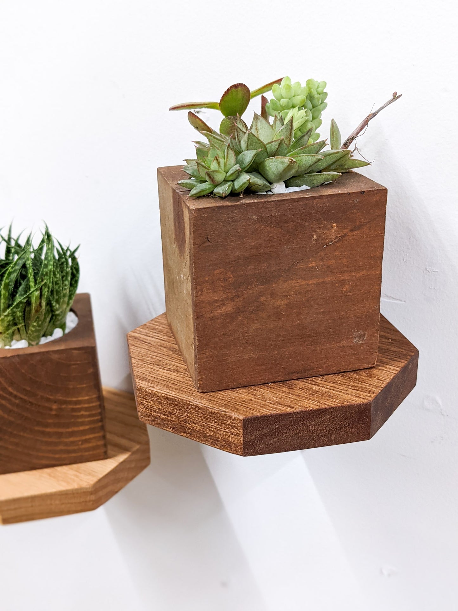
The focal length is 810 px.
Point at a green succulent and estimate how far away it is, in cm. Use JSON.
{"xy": [265, 156], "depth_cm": 36.7}
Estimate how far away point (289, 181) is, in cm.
37.9
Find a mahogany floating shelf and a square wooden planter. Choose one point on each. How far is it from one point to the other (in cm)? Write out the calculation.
Mahogany floating shelf: pixel (269, 402), depth ≈ 38.0 cm
Square wooden planter: pixel (273, 280), depth ≈ 37.3 cm
Difference across the image ≈ 5.7 cm
Depth difference = 38.0 - 37.3 = 0.7 cm
Distance = sqrt(difference across the image^2 + depth difference^2) = sqrt(5.7^2 + 0.7^2) = 5.7 cm
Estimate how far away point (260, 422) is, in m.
0.370
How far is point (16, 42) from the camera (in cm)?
50.2
